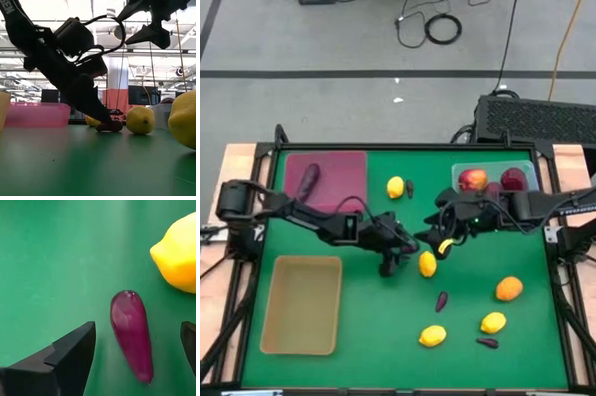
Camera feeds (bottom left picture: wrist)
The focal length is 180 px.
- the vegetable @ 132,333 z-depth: 10.9 centimeters
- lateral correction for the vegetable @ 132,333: 0.4 centimeters left
